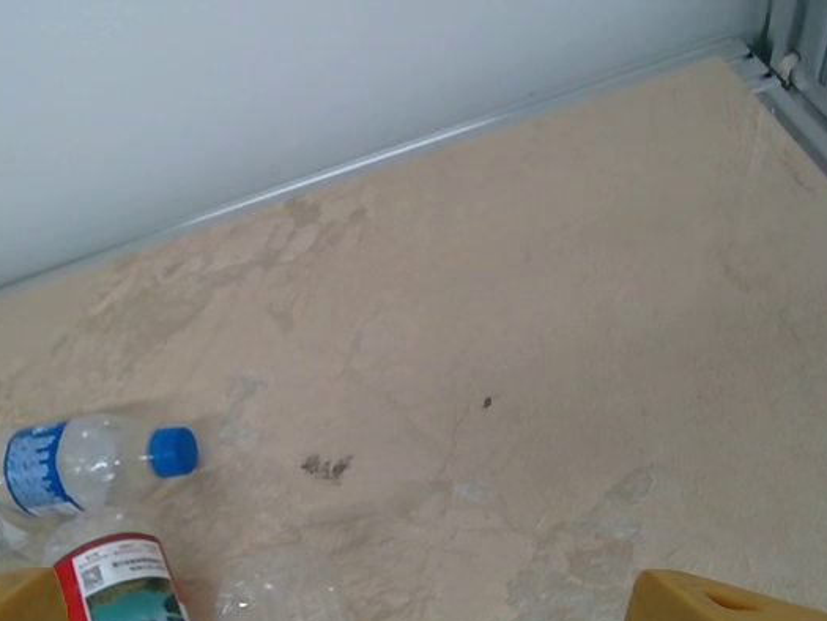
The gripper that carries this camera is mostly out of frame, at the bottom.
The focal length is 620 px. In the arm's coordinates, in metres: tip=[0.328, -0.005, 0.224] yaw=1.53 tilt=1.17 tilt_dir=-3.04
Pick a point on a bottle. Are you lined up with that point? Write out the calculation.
Bottle: pixel (65, 468)
Spot straight below the gripper: below the picture
Offset right in the picture ≈ -0.234 m
Offset up in the picture ≈ 0.154 m
Picture right, in the arm's axes = (cos(yaw), sin(yaw)) = (cos(1.53), sin(1.53)) = (0.041, 0.999)
Picture up, in the arm's axes = (-sin(yaw), cos(yaw)) = (-0.999, 0.041)
Move = offset right · picture right + offset up · picture up = -0.234 · (0.041, 0.999) + 0.154 · (-0.999, 0.041) = (-0.163, -0.227) m
Target = tip + move = (0.328, -0.005) + (-0.163, -0.227) = (0.165, -0.232) m
Distance to move = √((-0.163)² + (-0.227)²) = 0.279 m
Lined up (within 0.02 m)? 0.279 ≥ 0.02, so no
